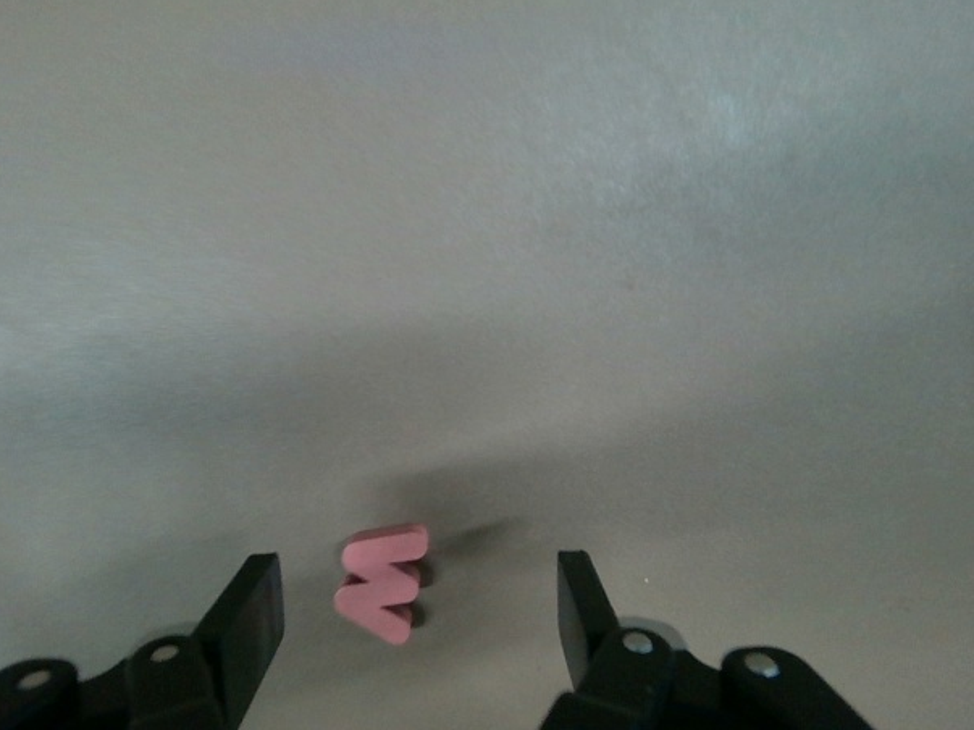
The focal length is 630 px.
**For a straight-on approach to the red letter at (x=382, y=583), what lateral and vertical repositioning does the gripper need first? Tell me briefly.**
Approximately 0.013 meters left and 0.015 meters down.

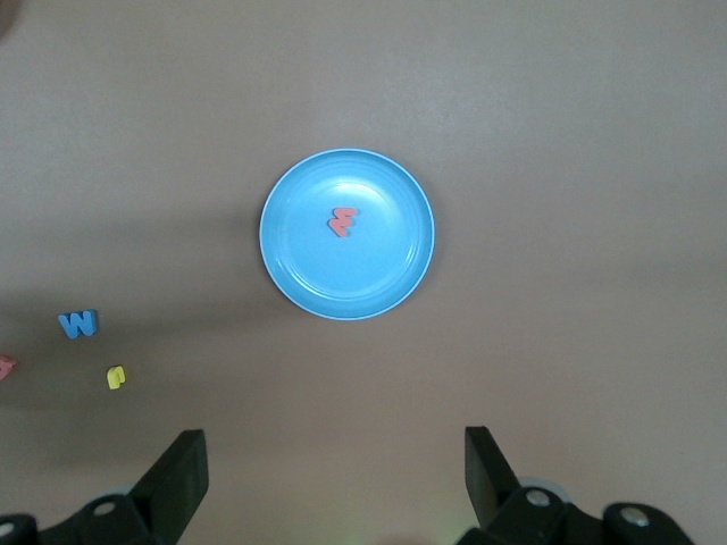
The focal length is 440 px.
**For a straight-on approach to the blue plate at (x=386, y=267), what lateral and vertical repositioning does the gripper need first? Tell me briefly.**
Approximately 0.039 meters right and 0.025 meters up.

